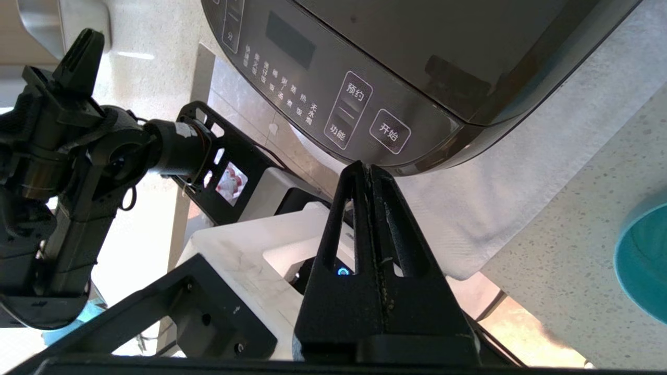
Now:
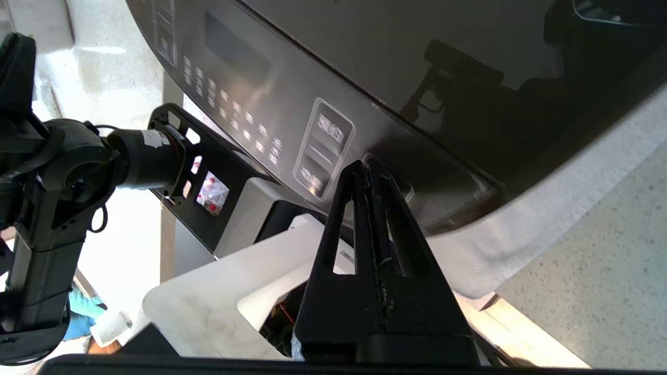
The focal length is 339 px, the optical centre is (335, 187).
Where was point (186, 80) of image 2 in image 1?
[244, 64]
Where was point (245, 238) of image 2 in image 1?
hidden
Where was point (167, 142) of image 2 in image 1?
[195, 134]
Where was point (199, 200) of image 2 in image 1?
[217, 189]
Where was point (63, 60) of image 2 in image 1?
hidden
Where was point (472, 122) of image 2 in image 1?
[453, 82]
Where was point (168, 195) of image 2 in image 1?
[190, 182]
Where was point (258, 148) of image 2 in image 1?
[298, 113]
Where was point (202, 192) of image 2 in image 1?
[221, 183]
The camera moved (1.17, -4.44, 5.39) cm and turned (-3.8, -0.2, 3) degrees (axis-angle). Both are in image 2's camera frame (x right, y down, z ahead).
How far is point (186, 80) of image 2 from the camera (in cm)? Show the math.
In image 1: (244, 64)
Lens distortion: small
Corrected for the turn = (244, 64) rotated by (3.8, 0.2, -3) degrees = (236, 43)
Parallax in x = 236 - 186 = 50 px
Pixels from centre = 236 - 335 = -99 px
Depth = (focal length × move right - pixels from centre × move ahead) / parallax = (339 × 1.17 - (-99) × 5.39) / 50 = (396.63 - (-533.61)) / 50 = 930.24 / 50 = 18.6 cm
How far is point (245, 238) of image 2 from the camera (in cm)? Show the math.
In image 1: hidden, so can't triangulate
Depth by eye ≈ 44.7 cm
